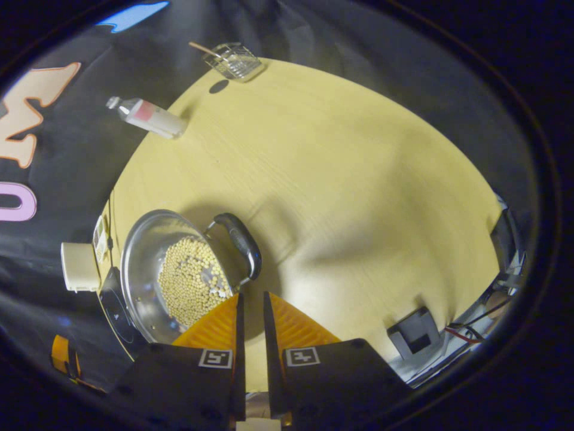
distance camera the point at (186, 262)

Somewhere near 11 in.

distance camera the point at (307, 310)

Somewhere near 8 in.

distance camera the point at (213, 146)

Somewhere near 12 in.

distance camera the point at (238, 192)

Somewhere near 10 in.

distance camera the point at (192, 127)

Somewhere near 13 in.

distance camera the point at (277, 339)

Somewhere near 3 in.

